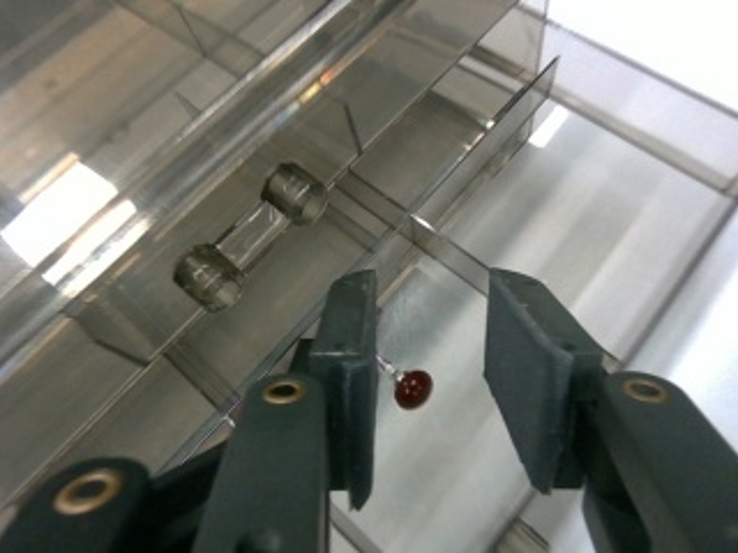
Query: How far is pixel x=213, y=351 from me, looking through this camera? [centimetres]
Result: About 19.0 centimetres from the camera.
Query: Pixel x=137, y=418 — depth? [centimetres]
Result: Approximately 18.5 centimetres.
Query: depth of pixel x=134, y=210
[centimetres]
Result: About 8.9 centimetres from the camera.
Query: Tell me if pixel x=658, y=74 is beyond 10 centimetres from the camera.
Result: yes
